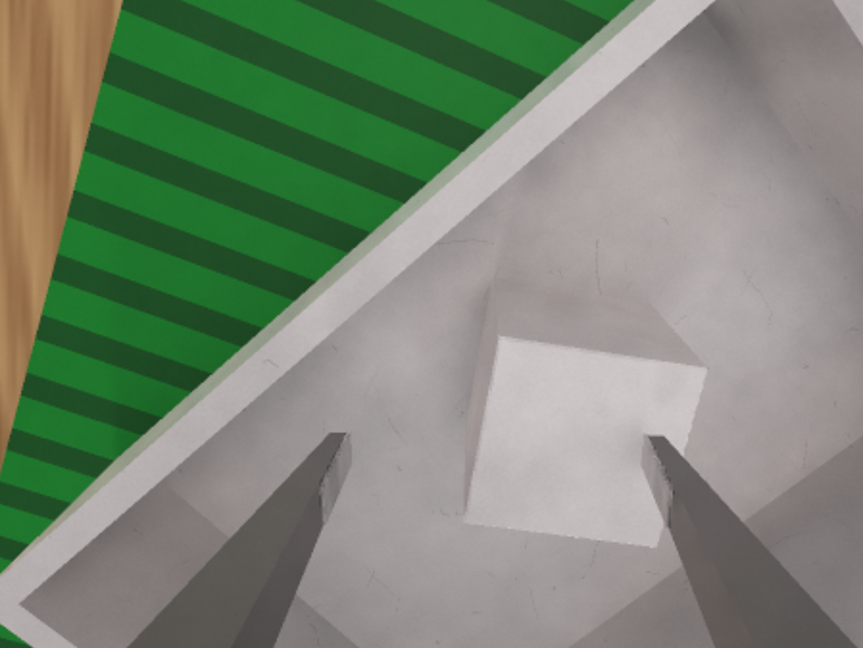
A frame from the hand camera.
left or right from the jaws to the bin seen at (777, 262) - Right
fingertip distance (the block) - 2 centimetres
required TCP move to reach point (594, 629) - Right 4 centimetres / down 11 centimetres / forward 6 centimetres
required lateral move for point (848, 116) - Right
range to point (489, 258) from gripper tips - 6 centimetres
